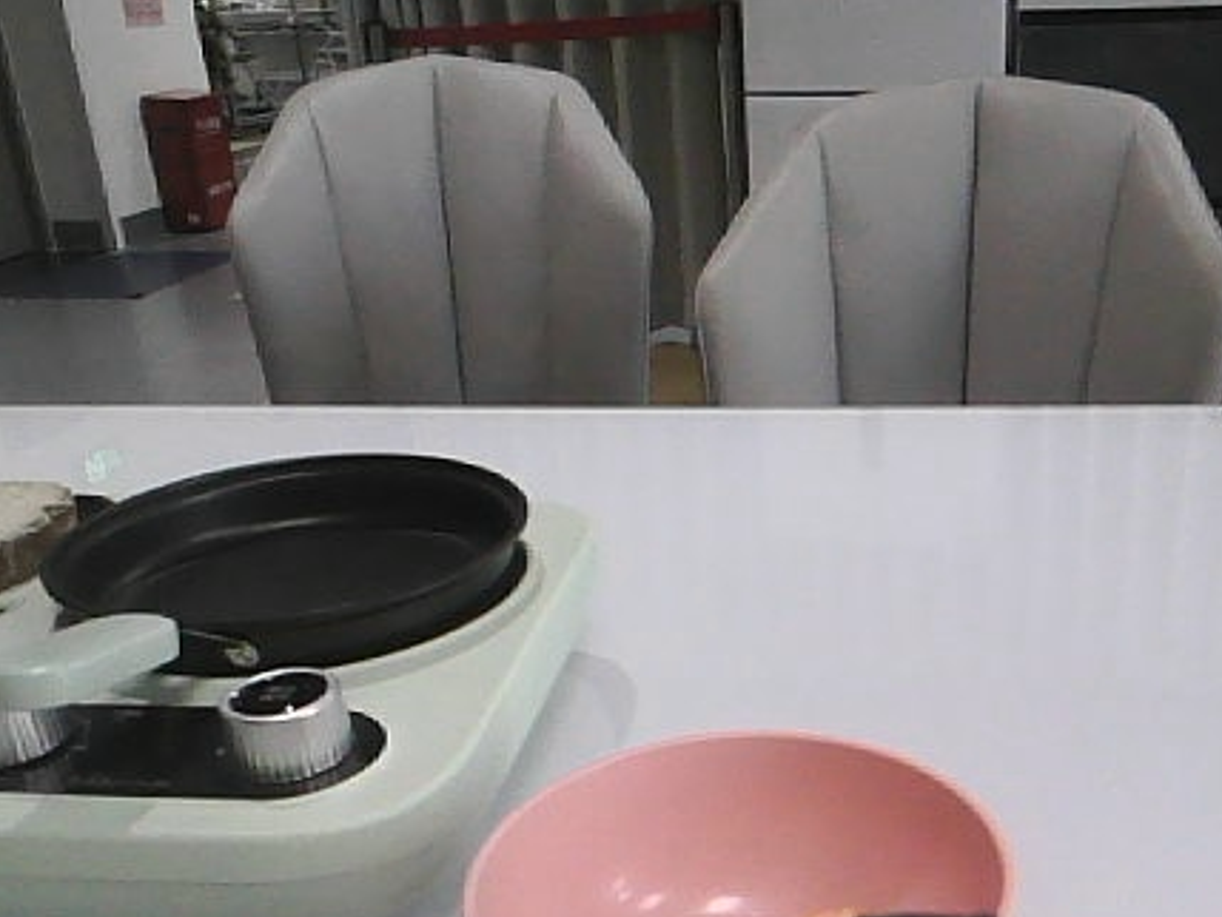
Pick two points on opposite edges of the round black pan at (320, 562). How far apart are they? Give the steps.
Real span ≈ 15.5 cm
Opposite edges: (44, 585), (518, 544)
Span in the image = sqrt((518 - 44)^2 + (585 - 544)^2) = 476 px
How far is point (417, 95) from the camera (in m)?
1.72
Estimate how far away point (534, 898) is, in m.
0.35
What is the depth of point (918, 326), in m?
1.32
